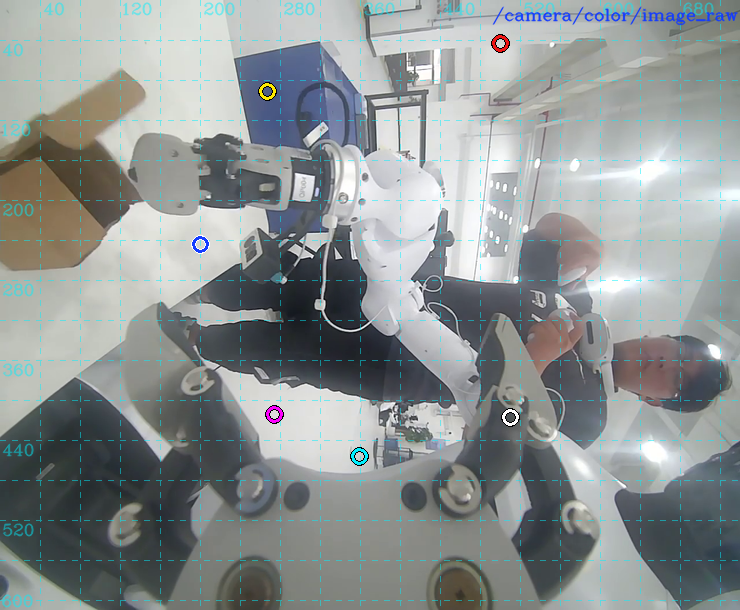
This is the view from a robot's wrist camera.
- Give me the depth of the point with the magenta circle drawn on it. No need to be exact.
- ~214 centimetres
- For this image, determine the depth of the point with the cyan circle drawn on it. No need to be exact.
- ~510 centimetres
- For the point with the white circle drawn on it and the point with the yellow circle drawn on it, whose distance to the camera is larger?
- the point with the yellow circle drawn on it
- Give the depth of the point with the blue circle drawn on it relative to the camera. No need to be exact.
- ~45 centimetres
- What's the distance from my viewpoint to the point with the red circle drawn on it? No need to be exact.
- ~448 centimetres
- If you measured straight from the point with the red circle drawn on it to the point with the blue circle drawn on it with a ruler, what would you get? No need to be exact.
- ~661 centimetres
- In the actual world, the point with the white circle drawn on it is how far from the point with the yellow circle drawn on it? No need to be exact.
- ~78 centimetres
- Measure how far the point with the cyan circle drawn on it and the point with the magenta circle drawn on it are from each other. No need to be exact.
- ~363 centimetres
